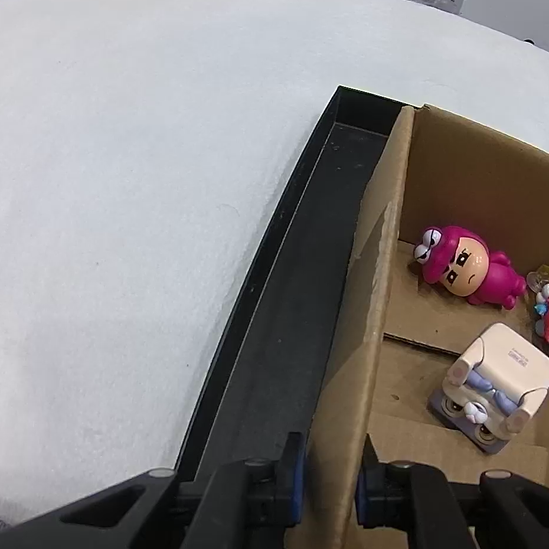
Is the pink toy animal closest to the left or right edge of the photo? right
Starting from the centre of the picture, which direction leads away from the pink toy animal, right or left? left
